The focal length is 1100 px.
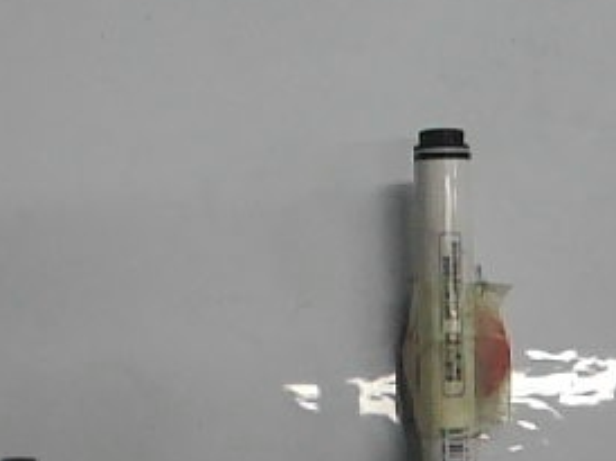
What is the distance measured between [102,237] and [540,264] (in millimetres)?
125

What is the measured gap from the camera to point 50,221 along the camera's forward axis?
307 mm

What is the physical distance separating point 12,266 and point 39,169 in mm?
27

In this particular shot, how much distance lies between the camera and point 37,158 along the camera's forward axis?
1.009 ft

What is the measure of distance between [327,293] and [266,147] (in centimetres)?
4.5

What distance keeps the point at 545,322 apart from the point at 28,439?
0.486ft

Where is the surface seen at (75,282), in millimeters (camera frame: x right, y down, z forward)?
(-64, 14, 307)

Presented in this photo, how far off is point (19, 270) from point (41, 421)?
0.04 metres

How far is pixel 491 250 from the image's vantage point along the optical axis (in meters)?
0.32

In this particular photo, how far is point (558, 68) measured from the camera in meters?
0.32

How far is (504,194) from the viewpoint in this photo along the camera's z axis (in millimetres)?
319

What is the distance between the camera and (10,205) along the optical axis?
0.31 meters

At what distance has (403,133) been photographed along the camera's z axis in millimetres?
317

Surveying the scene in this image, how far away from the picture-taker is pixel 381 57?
0.32m

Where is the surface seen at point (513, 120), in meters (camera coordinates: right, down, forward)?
(0.060, -0.032, 0.320)

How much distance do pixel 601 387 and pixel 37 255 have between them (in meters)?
0.16

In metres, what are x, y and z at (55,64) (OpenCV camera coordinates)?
(-0.070, -0.046, 0.309)

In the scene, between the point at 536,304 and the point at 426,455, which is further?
the point at 536,304

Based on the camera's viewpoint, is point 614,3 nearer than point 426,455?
No

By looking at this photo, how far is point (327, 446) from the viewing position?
0.31 meters
